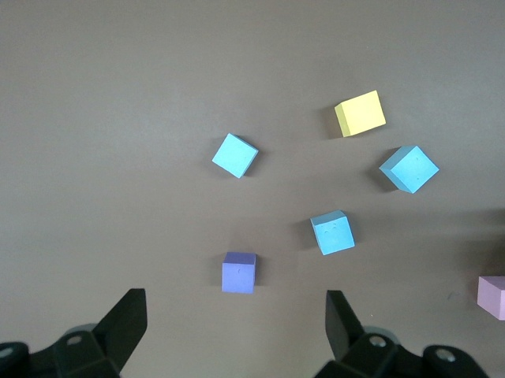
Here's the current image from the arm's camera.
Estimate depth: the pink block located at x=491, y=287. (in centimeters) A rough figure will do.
58 cm.

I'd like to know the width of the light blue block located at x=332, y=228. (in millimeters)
64 mm.

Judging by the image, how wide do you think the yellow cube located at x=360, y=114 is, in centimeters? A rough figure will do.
7 cm.

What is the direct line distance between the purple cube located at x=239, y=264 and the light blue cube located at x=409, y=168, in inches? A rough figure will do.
14 in.

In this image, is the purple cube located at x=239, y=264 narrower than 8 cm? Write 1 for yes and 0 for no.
1

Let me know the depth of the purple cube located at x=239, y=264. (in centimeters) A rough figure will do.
58 cm.

